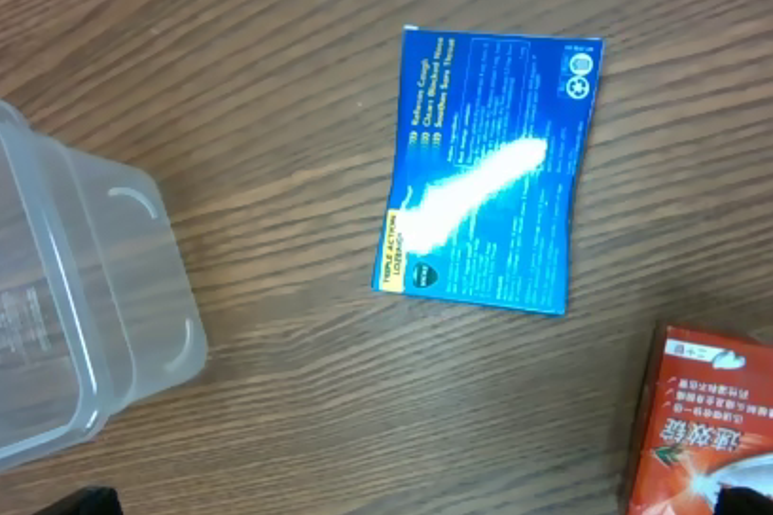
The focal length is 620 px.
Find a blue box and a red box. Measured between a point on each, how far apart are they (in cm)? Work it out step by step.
Blue box: pixel (499, 89), depth ≈ 24.9 cm
Red box: pixel (747, 402), depth ≈ 23.3 cm
Difference in the image plane ≈ 15.5 cm
Depth difference = 24.9 - 23.3 = 1.6 cm
Total distance = sqrt(difference in the image plane^2 + depth difference^2) = sqrt(15.5^2 + 1.6^2) = 15.6 cm
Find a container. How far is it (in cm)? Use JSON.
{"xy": [2, 311], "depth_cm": 34.0}
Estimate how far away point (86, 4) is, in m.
0.321
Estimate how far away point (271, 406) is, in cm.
30.9
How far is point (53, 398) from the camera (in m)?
0.335
